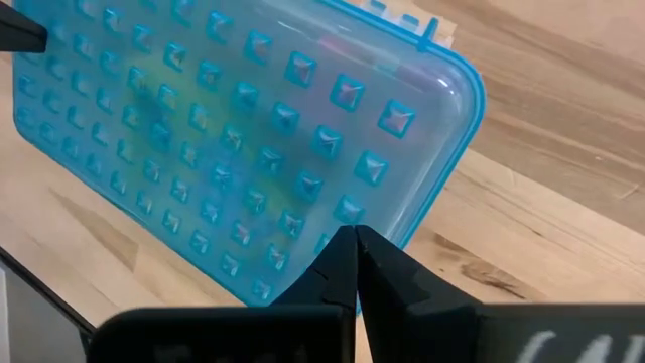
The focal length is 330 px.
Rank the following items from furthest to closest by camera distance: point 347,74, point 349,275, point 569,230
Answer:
point 569,230 → point 347,74 → point 349,275

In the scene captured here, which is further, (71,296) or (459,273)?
(71,296)

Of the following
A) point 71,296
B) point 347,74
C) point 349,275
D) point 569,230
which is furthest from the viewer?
point 71,296

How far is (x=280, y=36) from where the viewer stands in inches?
4.67

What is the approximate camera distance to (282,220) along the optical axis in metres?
0.137

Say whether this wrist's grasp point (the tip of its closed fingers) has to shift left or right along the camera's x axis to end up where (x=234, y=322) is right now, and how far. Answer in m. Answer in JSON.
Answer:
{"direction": "left", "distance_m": 0.021}

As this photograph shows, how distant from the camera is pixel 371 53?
110 millimetres

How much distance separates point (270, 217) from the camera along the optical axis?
0.138 m

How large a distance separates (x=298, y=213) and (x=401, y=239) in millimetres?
42

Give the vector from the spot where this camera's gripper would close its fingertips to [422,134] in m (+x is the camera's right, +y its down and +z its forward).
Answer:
(0.022, -0.035, 0.002)

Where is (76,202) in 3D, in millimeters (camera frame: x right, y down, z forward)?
(-195, 15, 249)

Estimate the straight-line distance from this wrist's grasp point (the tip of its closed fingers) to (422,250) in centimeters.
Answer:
6.5

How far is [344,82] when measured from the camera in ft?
0.375

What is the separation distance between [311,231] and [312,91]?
5.5 centimetres

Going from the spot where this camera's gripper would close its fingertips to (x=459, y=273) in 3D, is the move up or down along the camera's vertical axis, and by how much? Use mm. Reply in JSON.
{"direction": "down", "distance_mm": 26}

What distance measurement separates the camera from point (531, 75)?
126 millimetres

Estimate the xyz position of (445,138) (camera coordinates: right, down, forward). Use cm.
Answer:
(4.0, -1.5, 11.0)

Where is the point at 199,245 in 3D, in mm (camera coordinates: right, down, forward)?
(-62, 30, 157)

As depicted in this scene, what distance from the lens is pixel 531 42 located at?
123 mm

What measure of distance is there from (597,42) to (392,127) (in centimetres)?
8.1

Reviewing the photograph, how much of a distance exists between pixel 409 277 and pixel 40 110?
0.685 ft

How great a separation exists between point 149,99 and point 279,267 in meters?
0.095

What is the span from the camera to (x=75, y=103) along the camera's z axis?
163 mm

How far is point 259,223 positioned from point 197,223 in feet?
0.114

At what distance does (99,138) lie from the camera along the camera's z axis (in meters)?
0.163

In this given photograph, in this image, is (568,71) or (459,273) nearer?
(568,71)

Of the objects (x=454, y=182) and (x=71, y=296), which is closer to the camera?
(x=454, y=182)
